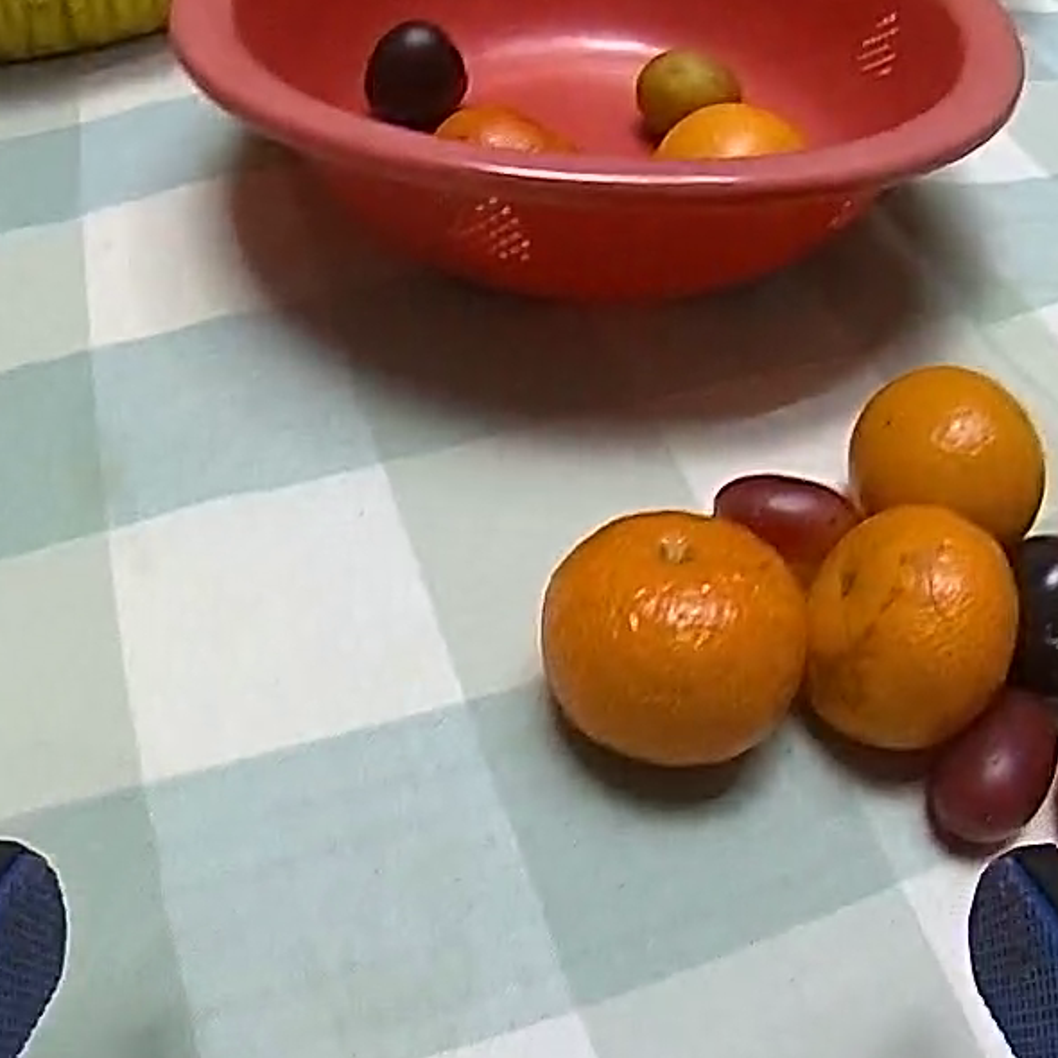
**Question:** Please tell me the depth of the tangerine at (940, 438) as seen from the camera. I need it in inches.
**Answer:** Close to 7 inches.

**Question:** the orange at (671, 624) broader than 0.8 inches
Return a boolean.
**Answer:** true

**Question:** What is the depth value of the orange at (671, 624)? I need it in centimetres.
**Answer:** 15 centimetres from the camera.

